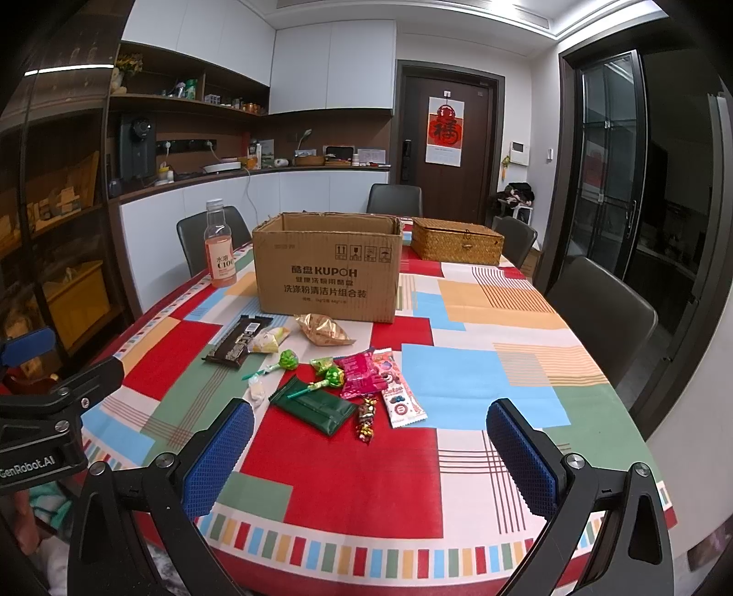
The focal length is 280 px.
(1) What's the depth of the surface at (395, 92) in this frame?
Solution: 170 centimetres
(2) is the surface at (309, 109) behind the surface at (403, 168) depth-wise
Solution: no
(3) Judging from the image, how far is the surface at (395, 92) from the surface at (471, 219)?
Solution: 143 centimetres
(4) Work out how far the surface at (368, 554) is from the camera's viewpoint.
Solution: 16 centimetres
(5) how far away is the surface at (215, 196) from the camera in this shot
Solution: 130 centimetres
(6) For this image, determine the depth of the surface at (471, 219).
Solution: 257 centimetres
